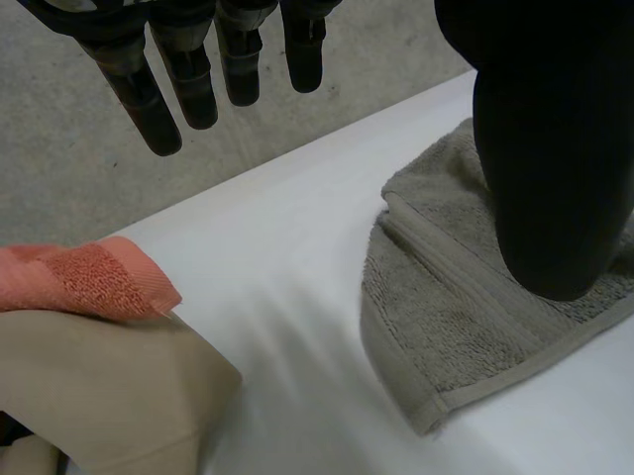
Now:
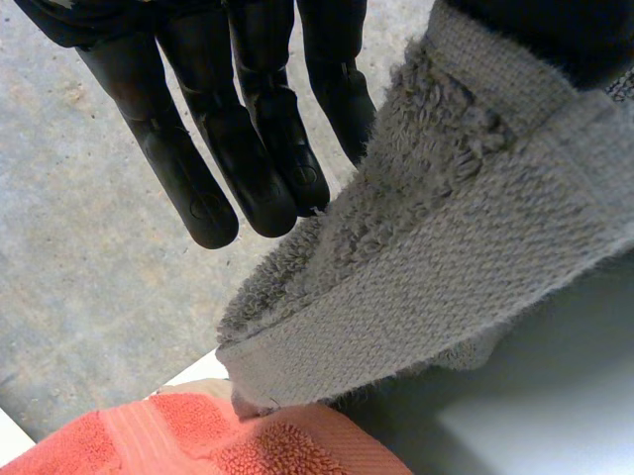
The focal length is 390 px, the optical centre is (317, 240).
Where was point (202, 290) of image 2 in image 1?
[85, 186]
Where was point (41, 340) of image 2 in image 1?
out of view
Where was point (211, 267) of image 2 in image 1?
[97, 166]
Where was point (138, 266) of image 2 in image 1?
[18, 151]
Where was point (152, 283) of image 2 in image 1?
[32, 170]
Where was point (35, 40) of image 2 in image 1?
out of view
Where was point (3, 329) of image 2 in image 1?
out of view
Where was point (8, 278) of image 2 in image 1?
out of view
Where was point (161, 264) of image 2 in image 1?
[44, 154]
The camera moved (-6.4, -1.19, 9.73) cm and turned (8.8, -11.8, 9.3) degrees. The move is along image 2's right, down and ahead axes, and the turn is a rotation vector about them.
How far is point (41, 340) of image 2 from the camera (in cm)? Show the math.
In image 1: out of view, so can't triangulate
Depth by eye ≈ 52.9 cm
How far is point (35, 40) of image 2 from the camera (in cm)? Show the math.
In image 1: out of view, so can't triangulate
Depth by eye ≈ 49.3 cm
